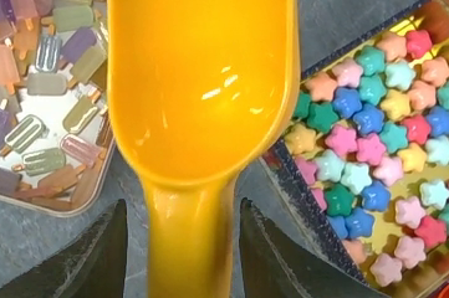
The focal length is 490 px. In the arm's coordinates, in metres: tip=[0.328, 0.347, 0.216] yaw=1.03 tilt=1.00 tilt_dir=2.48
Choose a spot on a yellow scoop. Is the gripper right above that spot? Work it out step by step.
Yellow scoop: at (202, 18)
Where the gripper would land: (184, 218)
Gap right in the picture ≈ 0.003 m
Gap up in the picture ≈ 0.057 m
Picture right, in the arm's axes = (cos(yaw), sin(yaw)) = (cos(1.03), sin(1.03)) = (0.515, 0.857)
Picture up, in the arm's axes = (-sin(yaw), cos(yaw)) = (-0.857, 0.515)
Move = gap right * picture right + gap up * picture up = 0.003 * (0.515, 0.857) + 0.057 * (-0.857, 0.515) = (-0.047, 0.032) m
Goal = tip + move = (0.328, 0.347) + (-0.047, 0.032) = (0.281, 0.379) m
Length of the move = sqrt((-0.047)^2 + 0.032^2) = 0.057 m
Lined up (within 0.02 m)? 0.057 >= 0.02, so no
